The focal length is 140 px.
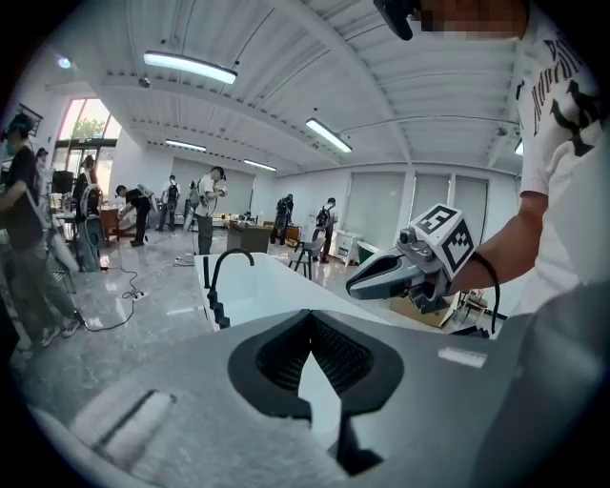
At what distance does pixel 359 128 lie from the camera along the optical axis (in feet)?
6.918

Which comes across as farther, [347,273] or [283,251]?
[283,251]

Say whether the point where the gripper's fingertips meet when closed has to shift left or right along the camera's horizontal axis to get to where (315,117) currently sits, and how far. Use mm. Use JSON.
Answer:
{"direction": "right", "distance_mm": 162}

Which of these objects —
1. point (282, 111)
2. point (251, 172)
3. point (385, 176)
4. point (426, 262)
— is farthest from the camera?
point (251, 172)

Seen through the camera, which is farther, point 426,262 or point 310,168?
point 310,168

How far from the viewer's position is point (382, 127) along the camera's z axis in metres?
2.035

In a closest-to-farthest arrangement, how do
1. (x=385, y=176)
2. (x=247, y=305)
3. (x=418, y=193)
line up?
(x=247, y=305)
(x=418, y=193)
(x=385, y=176)

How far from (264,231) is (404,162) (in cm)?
363.7

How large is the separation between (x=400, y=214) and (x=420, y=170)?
119.9 centimetres

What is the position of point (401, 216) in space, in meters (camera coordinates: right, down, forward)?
(2.279, -0.596, 3.077)

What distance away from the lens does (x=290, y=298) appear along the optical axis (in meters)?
1.209

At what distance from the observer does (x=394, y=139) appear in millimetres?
2289

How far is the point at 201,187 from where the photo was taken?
192.4cm

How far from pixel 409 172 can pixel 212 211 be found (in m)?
4.295

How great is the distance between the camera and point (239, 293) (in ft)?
4.455

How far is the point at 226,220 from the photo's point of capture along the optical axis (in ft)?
17.031

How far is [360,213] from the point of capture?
155.61 inches

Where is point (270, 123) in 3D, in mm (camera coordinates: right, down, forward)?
(-725, -2333, 2323)

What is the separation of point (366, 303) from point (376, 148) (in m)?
3.338

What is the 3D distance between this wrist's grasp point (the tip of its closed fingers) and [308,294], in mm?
1041

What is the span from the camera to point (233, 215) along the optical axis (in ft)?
16.337

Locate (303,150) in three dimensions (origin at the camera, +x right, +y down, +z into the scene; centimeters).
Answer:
(-9.9, -265.6, 376.2)

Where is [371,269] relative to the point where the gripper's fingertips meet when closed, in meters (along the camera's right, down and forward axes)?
(0.099, -0.007, 0.115)

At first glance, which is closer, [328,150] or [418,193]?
[418,193]

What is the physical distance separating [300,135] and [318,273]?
3.090m

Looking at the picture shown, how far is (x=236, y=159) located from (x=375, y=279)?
5.704 metres

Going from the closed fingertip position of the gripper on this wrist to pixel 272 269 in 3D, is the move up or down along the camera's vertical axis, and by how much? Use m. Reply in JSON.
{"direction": "down", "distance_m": 0.226}
